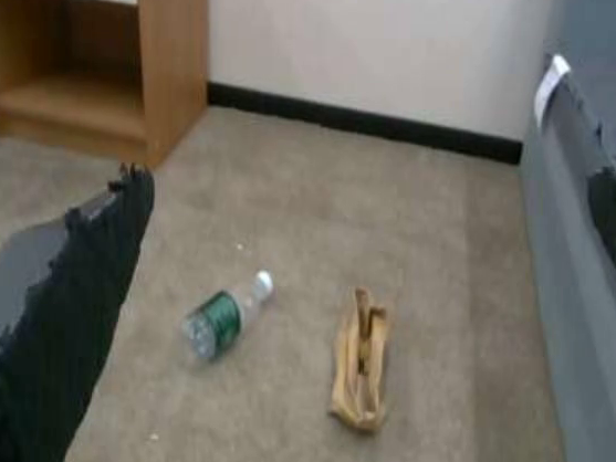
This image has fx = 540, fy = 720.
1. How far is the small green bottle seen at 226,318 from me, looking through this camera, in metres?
0.819 m
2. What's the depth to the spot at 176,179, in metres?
1.181 m
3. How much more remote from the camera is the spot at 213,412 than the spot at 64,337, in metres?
0.681 m
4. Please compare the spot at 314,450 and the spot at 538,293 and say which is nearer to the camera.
The spot at 314,450
